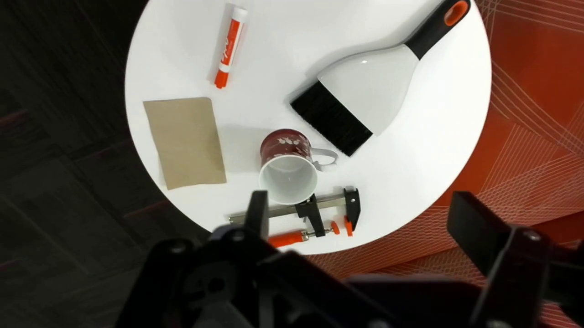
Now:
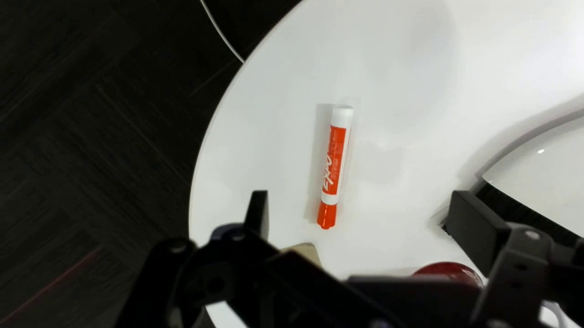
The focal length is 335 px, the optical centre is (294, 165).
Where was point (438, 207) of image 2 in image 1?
[291, 90]
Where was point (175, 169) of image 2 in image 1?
[110, 51]
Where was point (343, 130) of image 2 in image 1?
[237, 22]
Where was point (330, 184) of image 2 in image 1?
[225, 57]
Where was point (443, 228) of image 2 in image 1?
[292, 105]
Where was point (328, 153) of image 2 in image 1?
[227, 36]
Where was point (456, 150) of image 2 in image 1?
[306, 55]
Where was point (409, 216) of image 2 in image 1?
[273, 92]
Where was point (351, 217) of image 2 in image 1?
[237, 85]
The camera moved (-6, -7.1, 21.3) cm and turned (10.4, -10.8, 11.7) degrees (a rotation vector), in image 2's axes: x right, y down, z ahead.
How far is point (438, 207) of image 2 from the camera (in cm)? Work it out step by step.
Same point in image 1: (291, 90)
Lens distortion: small
Without the rotation = (291, 90) rotated by (-10.4, 10.8, -11.7) degrees = (345, 147)
Shift in x = 345 − 438 = -93 px
Pixels from centre = 345 − 294 = 51 px
Depth = (focal length × move right − pixels from centre × move ahead) ÷ shift = (335 × (-6) − 51 × 21.3) ÷ (-93) = (-2010 − 1086.3) ÷ (-93) = -3096.3 ÷ (-93) = 33.3 cm
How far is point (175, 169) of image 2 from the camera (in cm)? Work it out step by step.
Same point in image 1: (110, 51)
Lens distortion: small
Without the rotation = (110, 51) rotated by (-10.4, 10.8, -11.7) degrees = (179, 150)
Shift in y = 150 − 169 = -19 px
Pixels from centre = 150 − 165 = -15 px
Depth = (focal length × move down − pixels from centre × move ahead) ÷ shift = (335 × (-7.1) − (-15) × 21.3) ÷ (-19) = (-2378.5 − (-319.5)) ÷ (-19) = -2059 ÷ (-19) = 108.4 cm
